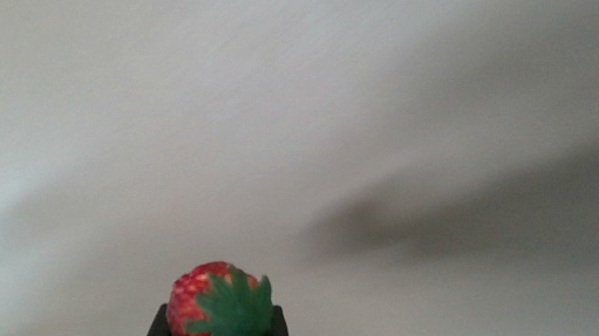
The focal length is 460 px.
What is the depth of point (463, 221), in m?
0.20
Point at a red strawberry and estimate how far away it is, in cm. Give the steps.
Pixel: (218, 306)
Edge pixels: (168, 302), (268, 327)
Span in the image = √((268 − 168)² + (327 − 302)²) = 103 px
True span ≈ 3.2 cm
Distance from the camera = focal length × true span / span in the image = 460 × 3.2 / 103 = 14.3 cm
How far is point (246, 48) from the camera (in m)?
0.22
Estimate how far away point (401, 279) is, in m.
0.22
